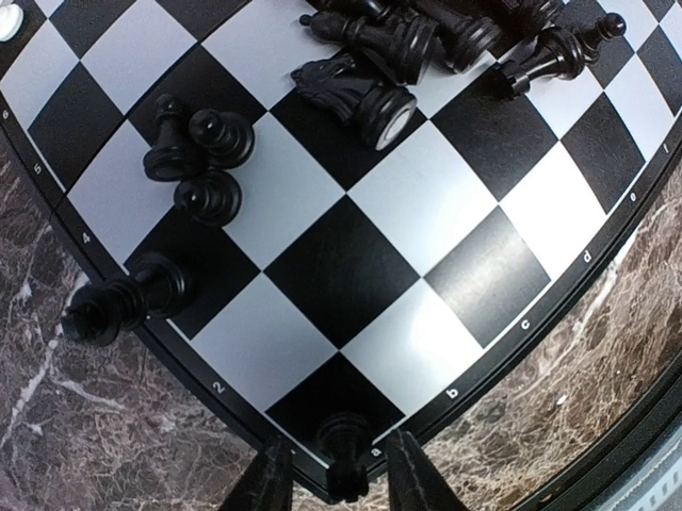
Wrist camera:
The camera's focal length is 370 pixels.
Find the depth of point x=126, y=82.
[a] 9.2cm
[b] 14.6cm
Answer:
[a]
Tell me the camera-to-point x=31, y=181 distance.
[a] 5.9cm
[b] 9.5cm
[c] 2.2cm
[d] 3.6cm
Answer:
[b]
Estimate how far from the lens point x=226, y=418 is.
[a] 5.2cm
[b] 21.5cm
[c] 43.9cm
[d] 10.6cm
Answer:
[d]
